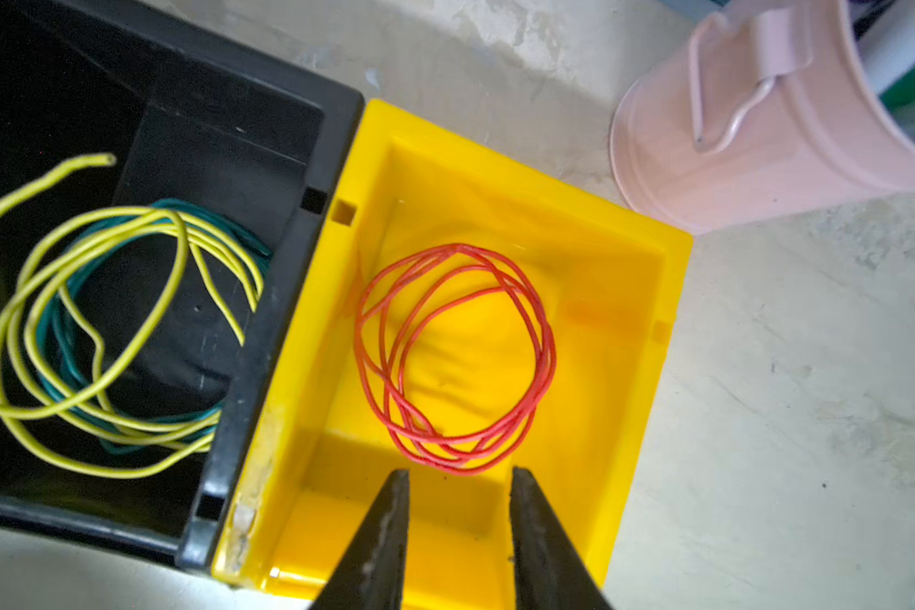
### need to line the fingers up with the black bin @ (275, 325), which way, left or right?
left

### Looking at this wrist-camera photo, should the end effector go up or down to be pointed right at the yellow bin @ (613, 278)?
up

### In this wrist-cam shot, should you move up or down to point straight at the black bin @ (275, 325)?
up

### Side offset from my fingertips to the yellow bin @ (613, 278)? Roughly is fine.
right by 64 mm

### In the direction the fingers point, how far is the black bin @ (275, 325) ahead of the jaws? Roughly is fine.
~33 mm

